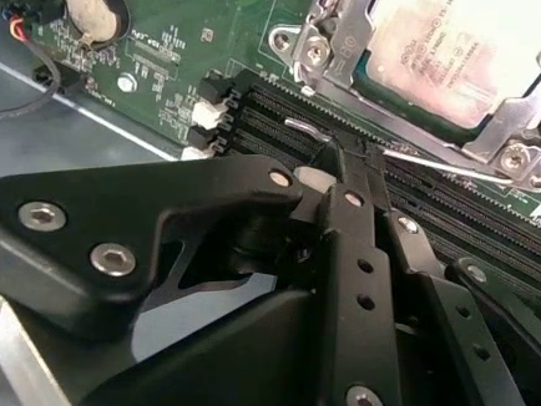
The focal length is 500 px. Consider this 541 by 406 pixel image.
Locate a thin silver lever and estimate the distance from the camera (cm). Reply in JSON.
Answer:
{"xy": [420, 160], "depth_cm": 16.3}

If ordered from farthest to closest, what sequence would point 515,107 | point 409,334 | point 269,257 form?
1. point 515,107
2. point 269,257
3. point 409,334

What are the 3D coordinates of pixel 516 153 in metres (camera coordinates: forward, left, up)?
(0.142, -0.074, 0.015)

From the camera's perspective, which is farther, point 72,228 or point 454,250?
point 454,250

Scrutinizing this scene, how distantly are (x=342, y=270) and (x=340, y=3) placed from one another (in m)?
0.086

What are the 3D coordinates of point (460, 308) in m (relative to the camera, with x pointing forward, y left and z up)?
(0.092, -0.036, -0.020)

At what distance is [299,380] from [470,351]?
30mm

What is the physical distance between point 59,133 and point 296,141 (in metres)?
0.091

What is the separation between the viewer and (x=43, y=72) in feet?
0.654

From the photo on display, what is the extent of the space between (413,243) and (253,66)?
3.42 inches

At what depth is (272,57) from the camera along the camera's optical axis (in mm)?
165

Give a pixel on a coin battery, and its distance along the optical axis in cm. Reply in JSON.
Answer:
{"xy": [92, 14], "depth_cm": 17.6}

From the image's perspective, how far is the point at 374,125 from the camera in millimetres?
164

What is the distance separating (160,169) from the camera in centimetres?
9.5

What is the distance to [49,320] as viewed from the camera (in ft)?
0.232

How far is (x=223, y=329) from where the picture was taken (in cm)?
7.5

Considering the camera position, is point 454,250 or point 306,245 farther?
point 454,250

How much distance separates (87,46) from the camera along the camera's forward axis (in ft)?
0.621

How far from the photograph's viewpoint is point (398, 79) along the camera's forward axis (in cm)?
14.2
